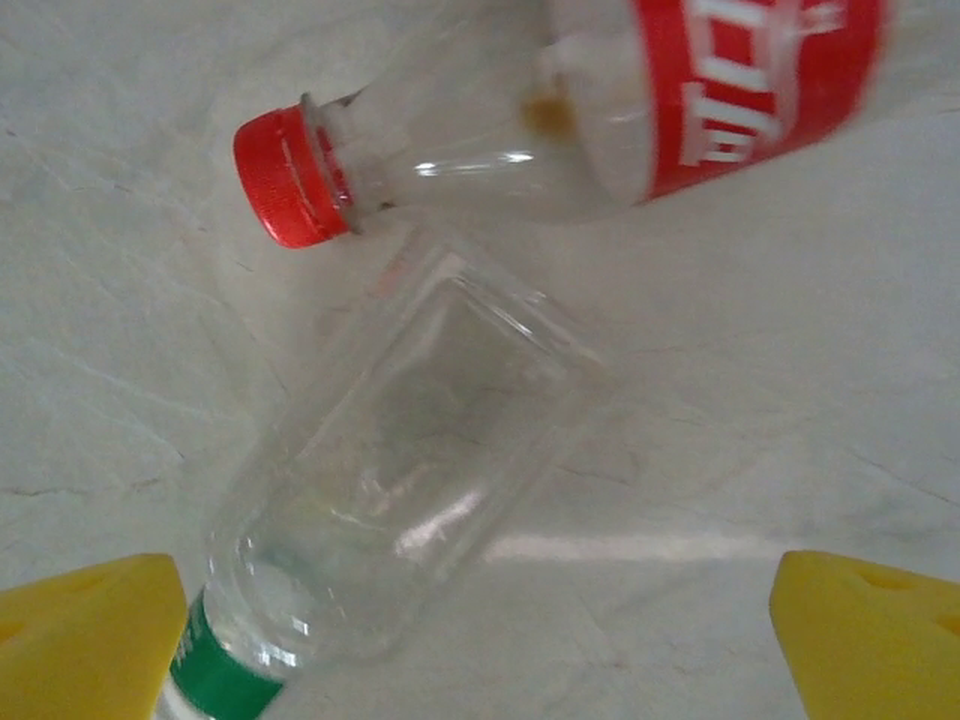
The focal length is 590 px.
**Packing a shelf left to right in the order shown in the photo, does the green label at 218,686 go in before or after the bottle at 458,386?**
Before.

**If air were blown at the green label at 218,686 from the outside inward toward the photo's middle, which way would the green label at 218,686 be pushed, left or right?**
Right.

